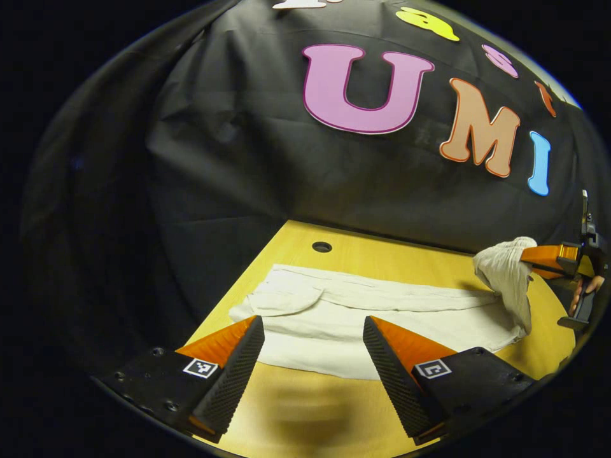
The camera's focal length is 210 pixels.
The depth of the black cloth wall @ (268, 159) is 51.0 centimetres.
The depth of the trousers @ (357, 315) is 30.7 centimetres.
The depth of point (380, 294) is 36.6 centimetres.
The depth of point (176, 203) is 53.1 centimetres.
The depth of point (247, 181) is 55.3 centimetres.
